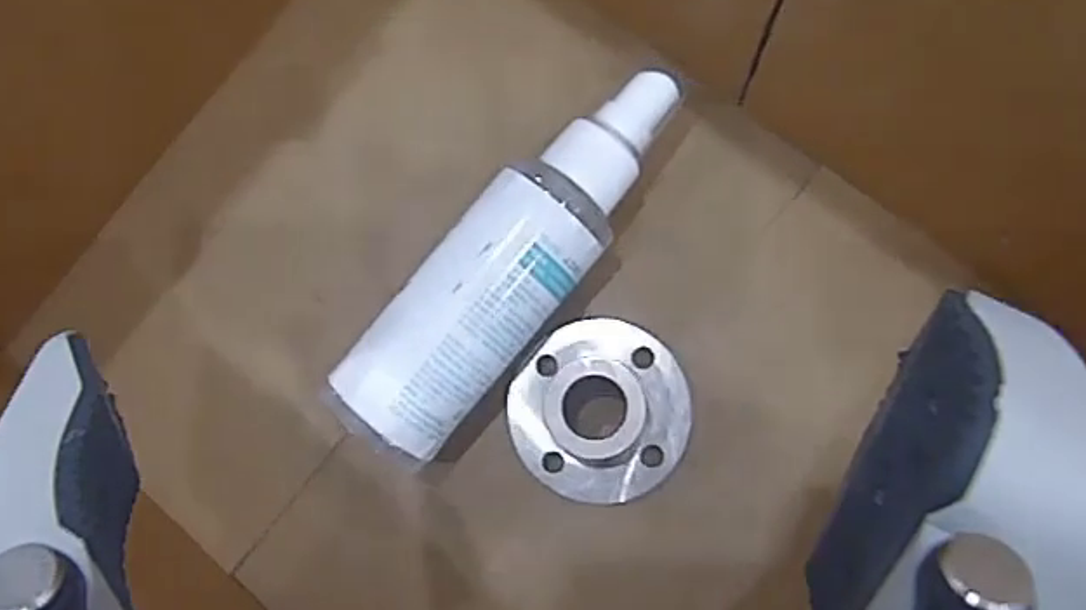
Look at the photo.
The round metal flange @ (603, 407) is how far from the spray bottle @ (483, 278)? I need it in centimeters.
6.0
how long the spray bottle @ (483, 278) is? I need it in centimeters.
13.5
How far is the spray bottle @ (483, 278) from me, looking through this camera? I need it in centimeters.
23.4
